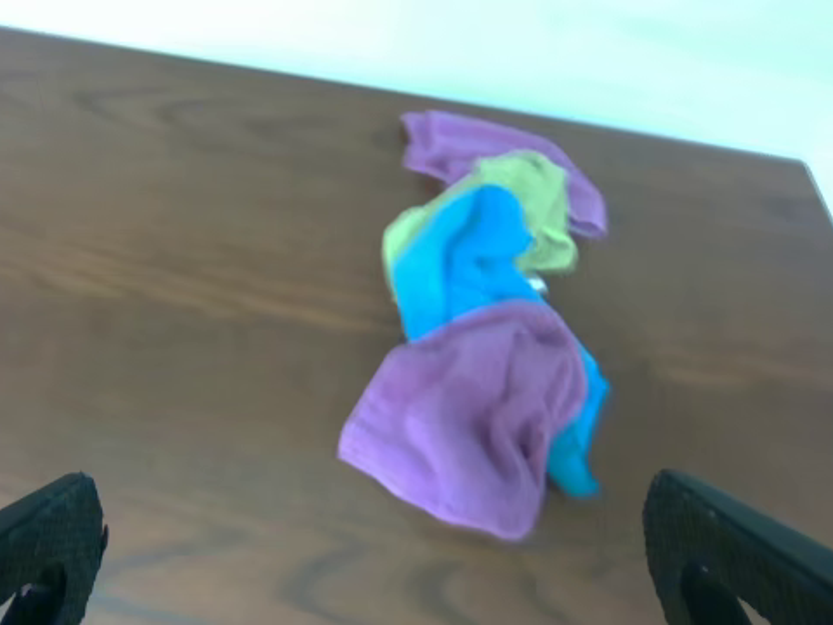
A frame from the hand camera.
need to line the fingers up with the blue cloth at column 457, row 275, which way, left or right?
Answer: right
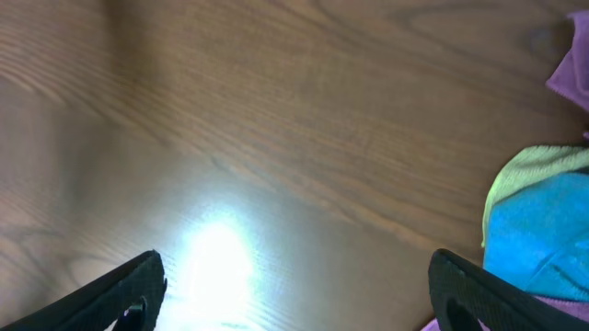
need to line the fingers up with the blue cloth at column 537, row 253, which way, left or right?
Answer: right
